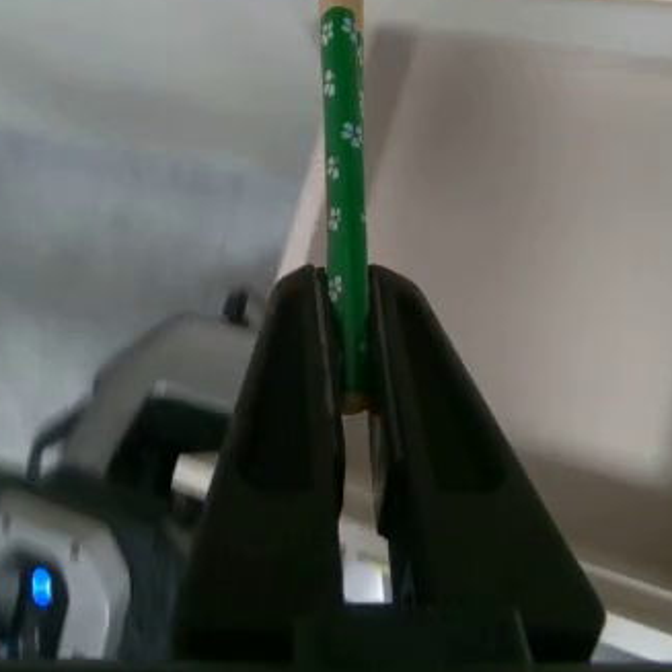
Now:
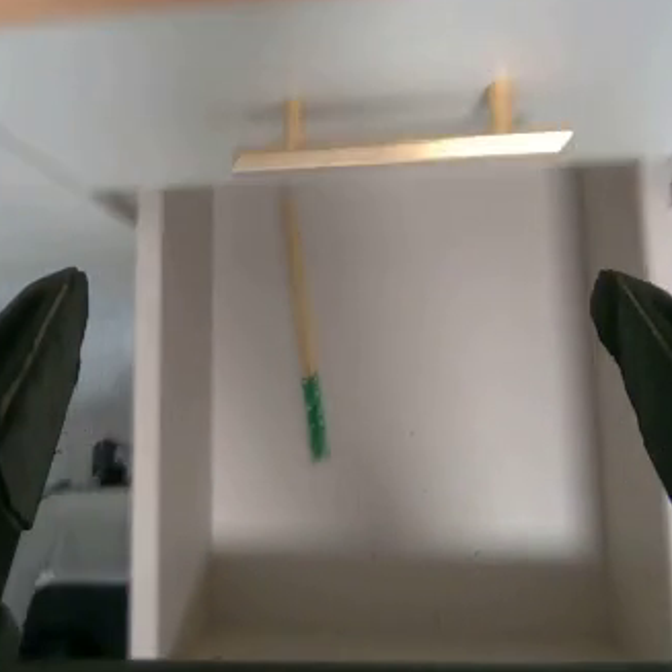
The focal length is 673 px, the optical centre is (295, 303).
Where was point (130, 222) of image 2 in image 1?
hidden
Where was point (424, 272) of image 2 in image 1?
[588, 180]
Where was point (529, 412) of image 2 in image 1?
[654, 334]
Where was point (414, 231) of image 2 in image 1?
[590, 140]
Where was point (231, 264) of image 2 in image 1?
[408, 132]
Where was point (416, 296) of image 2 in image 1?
[573, 201]
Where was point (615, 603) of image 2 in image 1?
out of view
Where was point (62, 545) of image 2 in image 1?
[183, 366]
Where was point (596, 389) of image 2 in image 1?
out of view
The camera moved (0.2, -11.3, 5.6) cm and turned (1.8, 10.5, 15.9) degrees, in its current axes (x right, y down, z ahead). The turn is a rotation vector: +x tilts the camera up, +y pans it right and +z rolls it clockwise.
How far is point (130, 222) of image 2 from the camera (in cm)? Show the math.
In image 1: hidden, so can't triangulate
Depth ≈ 54.8 cm
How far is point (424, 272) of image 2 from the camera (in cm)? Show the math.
In image 1: (588, 180)
Lens distortion: small
With the camera's turn undone = (588, 180) rotated by (-1.8, -10.5, -15.9) degrees = (412, 153)
Disparity in y = 153 - 272 = -119 px
Pixels from centre = 153 - 303 = -150 px
Depth = (focal length × move down - pixels from centre × move ahead) / disparity = (673 × (-11.3) - (-150) × 5.6) / (-119) = (-7604.9 - (-840)) / (-119) = -6764.9 / (-119) = 56.8 cm
